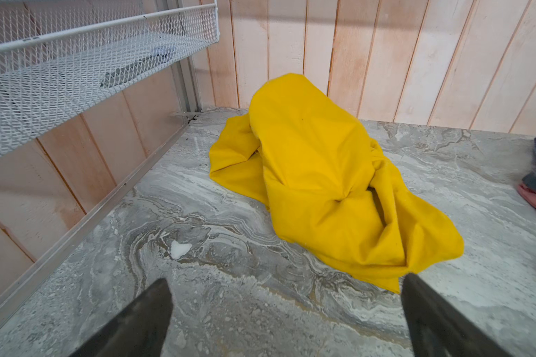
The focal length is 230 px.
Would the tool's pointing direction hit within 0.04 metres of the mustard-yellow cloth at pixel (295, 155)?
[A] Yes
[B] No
A
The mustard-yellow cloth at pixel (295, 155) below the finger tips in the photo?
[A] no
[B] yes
A
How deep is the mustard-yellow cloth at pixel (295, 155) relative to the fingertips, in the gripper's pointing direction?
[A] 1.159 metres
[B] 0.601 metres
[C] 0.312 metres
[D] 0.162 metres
D
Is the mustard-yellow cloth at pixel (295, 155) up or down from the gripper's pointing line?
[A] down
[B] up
A
